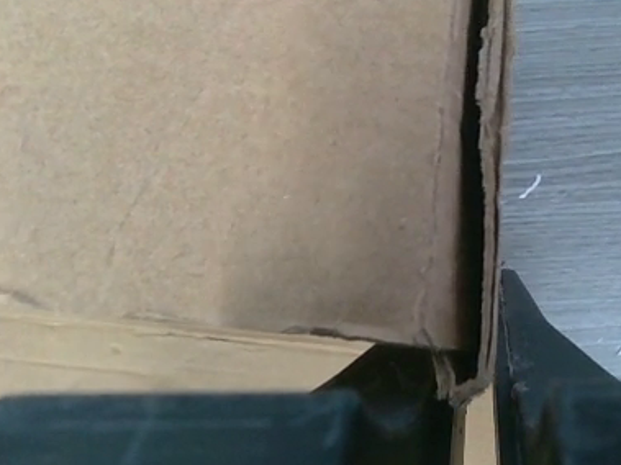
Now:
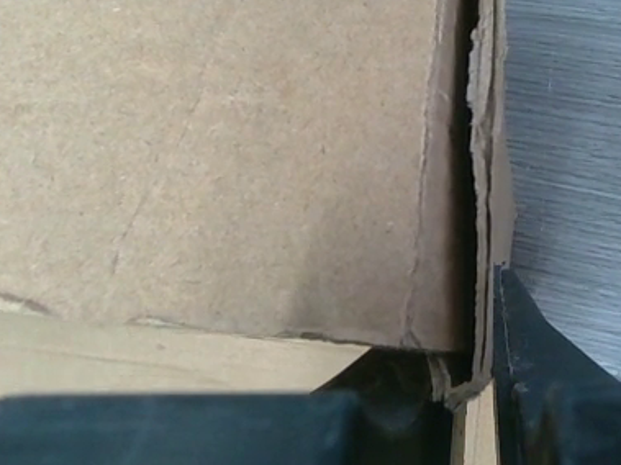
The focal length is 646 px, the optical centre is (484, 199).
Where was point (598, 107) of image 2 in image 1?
hidden
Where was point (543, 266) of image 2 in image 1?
hidden
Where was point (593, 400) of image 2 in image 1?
on the gripper
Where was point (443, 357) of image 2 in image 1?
on the gripper
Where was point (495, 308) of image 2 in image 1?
on the gripper
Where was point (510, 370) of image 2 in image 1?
on the gripper
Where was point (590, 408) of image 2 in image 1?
on the gripper
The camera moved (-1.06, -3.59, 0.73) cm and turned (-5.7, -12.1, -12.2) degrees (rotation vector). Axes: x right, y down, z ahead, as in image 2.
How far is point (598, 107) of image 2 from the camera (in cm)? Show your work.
Match in image 1: hidden, so can't triangulate
Estimated depth ≈ 24.8 cm
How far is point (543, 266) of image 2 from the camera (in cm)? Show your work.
Match in image 1: hidden, so can't triangulate
Estimated depth ≈ 25.1 cm
